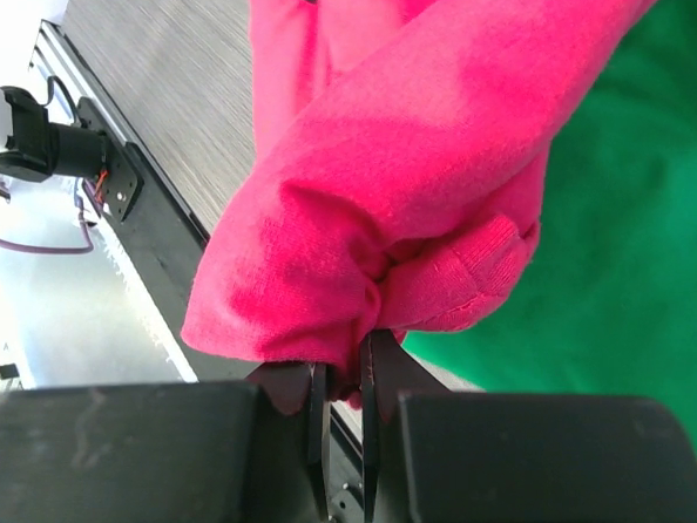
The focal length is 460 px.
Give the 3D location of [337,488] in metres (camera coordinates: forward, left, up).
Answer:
(0.374, 0.009, -0.186)

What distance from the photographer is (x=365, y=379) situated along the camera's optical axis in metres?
0.093

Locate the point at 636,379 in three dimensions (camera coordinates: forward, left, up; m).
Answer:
(0.175, -0.112, -0.046)

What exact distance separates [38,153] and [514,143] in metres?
0.574

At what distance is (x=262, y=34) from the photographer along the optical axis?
168 mm

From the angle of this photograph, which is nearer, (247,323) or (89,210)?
(247,323)

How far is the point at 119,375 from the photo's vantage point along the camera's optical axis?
0.589 metres

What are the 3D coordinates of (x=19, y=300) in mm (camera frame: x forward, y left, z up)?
(798, 570, -68)

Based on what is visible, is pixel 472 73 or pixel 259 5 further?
pixel 259 5

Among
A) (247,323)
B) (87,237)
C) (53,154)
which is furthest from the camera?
(87,237)

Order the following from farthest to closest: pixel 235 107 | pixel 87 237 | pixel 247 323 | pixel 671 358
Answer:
pixel 87 237, pixel 235 107, pixel 671 358, pixel 247 323

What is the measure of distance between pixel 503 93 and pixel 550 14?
2.1 cm

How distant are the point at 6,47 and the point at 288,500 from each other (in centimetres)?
93.4

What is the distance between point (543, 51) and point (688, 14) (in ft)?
0.353

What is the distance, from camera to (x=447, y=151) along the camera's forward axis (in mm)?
92

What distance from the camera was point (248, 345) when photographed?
0.290 ft

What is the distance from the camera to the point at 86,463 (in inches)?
1.26

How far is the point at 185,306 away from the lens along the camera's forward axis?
1.643 feet

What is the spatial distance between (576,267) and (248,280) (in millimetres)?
152

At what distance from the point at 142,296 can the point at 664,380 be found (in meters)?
0.530

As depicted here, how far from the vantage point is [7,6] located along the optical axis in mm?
699

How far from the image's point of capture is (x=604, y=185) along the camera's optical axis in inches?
7.10
